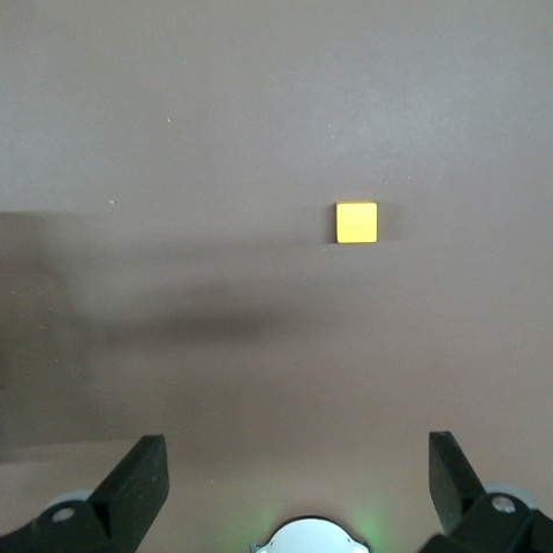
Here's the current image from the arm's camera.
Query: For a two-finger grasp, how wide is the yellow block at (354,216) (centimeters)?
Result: 5.2
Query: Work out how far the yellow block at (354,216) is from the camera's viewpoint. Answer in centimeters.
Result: 59.5
